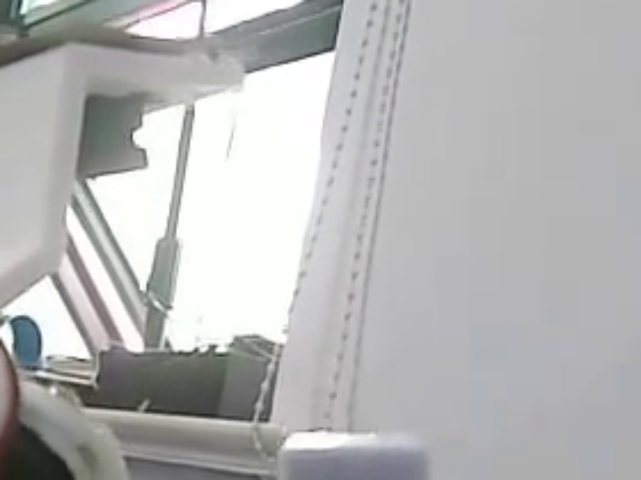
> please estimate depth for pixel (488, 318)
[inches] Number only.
23.2
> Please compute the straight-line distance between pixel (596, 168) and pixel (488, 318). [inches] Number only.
4.1
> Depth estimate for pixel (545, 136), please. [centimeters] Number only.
59.4
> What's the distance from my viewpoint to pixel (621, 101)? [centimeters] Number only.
56.1
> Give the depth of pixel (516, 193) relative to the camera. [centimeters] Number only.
59.9
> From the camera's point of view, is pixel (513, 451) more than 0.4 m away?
Yep.
